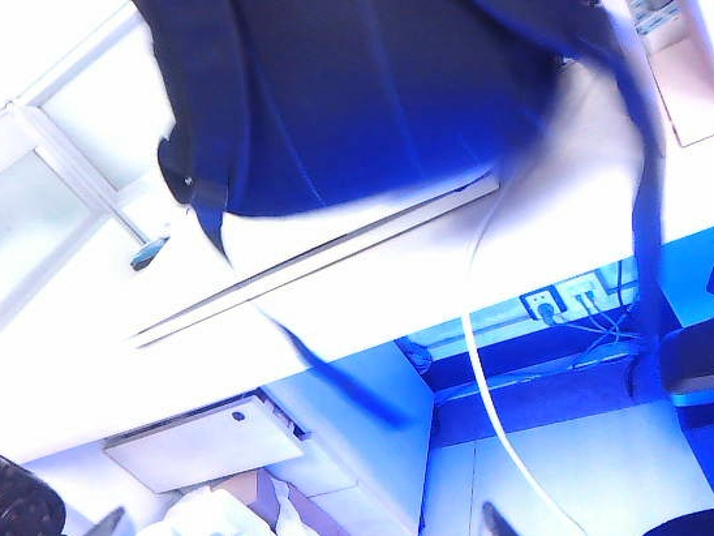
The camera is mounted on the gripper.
(1) From the camera, how far is the point at column 132, row 501 (feet)?
Solution: 3.7 feet from the camera.
(2) Depth of the point at column 426, row 424 from the viewer (feet)?
Solution: Approximately 4.8 feet.
(3) Which of the point at column 434, row 489 and the point at column 573, row 154 is the camera farther from?
Solution: I think the point at column 434, row 489.
(4) Which one's nearer, the point at column 645, row 7 or the point at column 467, row 470?
Solution: The point at column 645, row 7 is closest.
(5) Depth to the point at column 84, row 208, please. Use feet.
Solution: 4.6 feet or so.
